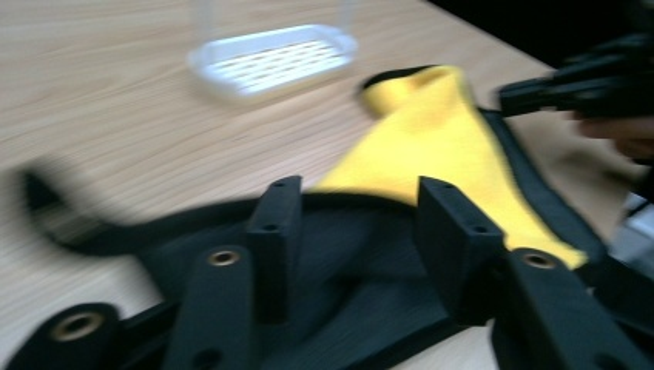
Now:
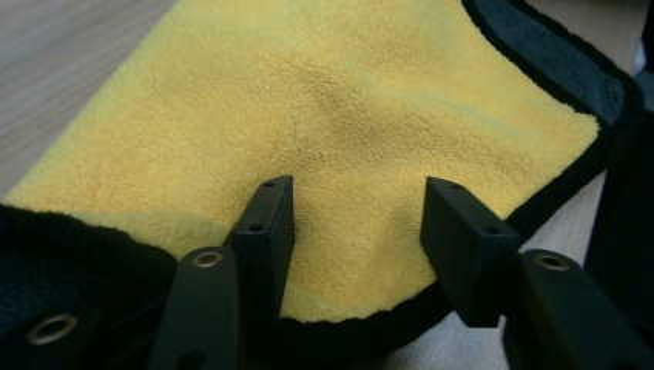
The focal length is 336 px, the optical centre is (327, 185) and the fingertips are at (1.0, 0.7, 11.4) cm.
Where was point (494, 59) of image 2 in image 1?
[521, 207]
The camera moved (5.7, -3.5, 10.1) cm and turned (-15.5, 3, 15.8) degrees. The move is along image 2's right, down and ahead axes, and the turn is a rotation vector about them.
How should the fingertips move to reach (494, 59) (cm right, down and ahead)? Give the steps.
In image 1: (521, 207)
Lens distortion: small
Without the rotation = (521, 207) rotated by (15.5, -3, -15.8) degrees = (492, 64)
Disparity in y = 64 - 59 = 5 px, too small to triangulate
Estimated depth ≈ 16.6 cm
Right of the camera = (x - centre x) · depth / focal length = (494 - 327) · 16.6 / 336 = 8.3 cm
Down from the camera = (y - centre y) · depth / focal length = (59 - 185) · 16.6 / 336 = -6.2 cm
From the fingertips = (right, down, depth) - fingertips = (8.3, -6.2, 16.6) - (1.0, 0.7, 11.4) = (7.3, -6.9, 5.2) cm
If I closed now, would that point be between the fingertips? no
